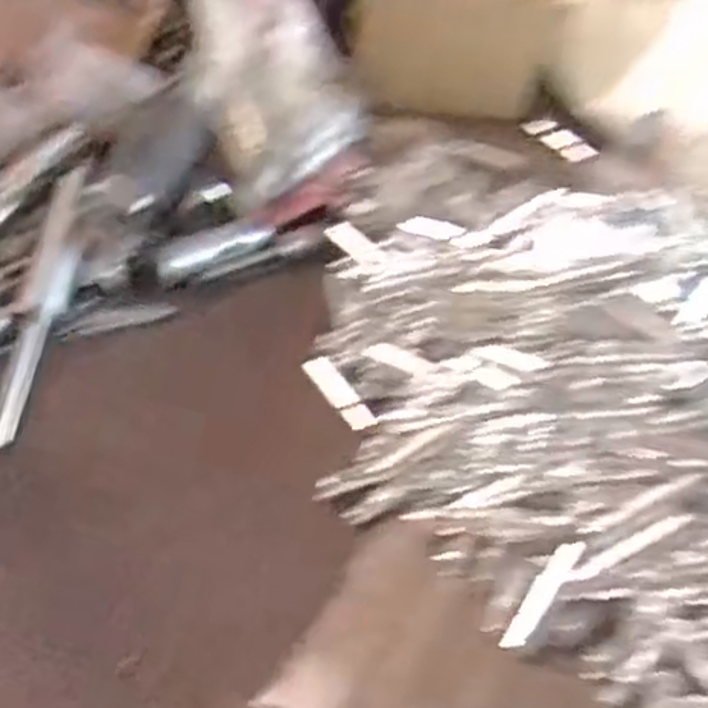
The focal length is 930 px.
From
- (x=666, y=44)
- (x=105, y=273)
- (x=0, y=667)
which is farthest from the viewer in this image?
(x=666, y=44)

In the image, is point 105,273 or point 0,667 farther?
point 105,273

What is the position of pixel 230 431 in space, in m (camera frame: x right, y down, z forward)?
(-0.062, 0.039, 0.463)

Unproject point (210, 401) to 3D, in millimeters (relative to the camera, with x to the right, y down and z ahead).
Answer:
(-74, 24, 475)

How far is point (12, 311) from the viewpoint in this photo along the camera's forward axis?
47.4 centimetres

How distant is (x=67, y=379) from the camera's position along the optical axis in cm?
45.9

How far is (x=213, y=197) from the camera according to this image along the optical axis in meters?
0.543

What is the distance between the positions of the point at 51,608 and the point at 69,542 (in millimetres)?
32

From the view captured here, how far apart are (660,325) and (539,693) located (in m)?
0.174

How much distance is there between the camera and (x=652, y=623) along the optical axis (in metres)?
0.391

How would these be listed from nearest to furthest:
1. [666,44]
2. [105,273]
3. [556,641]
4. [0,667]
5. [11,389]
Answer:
[0,667] → [556,641] → [11,389] → [105,273] → [666,44]

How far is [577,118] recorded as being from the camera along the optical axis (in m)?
0.683

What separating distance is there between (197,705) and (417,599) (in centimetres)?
10.5

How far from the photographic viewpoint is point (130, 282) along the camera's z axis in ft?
1.701

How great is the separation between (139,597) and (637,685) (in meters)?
0.206

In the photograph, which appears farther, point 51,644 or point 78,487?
point 78,487

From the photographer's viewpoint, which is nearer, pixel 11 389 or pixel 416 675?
pixel 416 675

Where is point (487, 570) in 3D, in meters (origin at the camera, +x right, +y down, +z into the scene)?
(0.058, 0.095, 0.414)

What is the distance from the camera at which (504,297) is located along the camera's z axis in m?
0.475

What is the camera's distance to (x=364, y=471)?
1.455ft

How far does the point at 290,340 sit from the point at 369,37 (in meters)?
0.279

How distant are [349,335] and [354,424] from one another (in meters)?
0.051

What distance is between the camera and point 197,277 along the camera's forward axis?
54.0cm
